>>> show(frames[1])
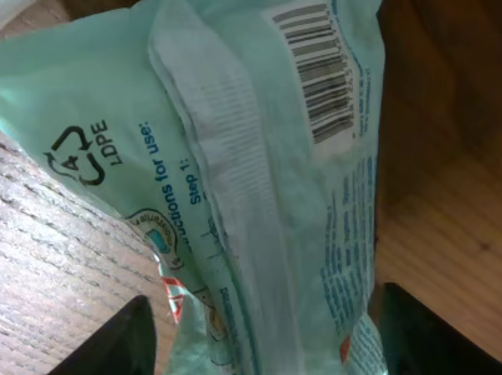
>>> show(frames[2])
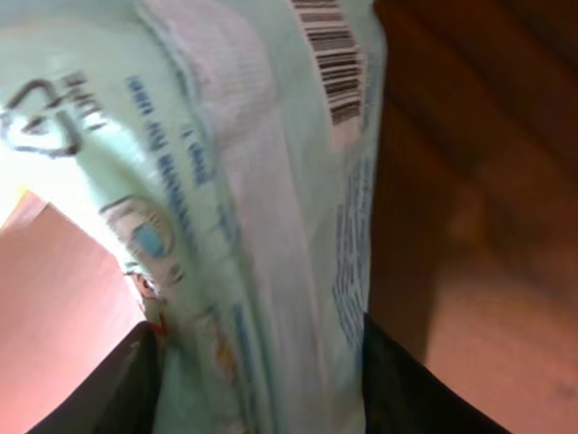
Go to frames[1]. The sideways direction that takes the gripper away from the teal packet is right.
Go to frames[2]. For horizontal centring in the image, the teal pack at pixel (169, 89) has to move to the right.
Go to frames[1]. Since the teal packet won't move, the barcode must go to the left in the image to meet it.
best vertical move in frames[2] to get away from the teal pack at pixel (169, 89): down
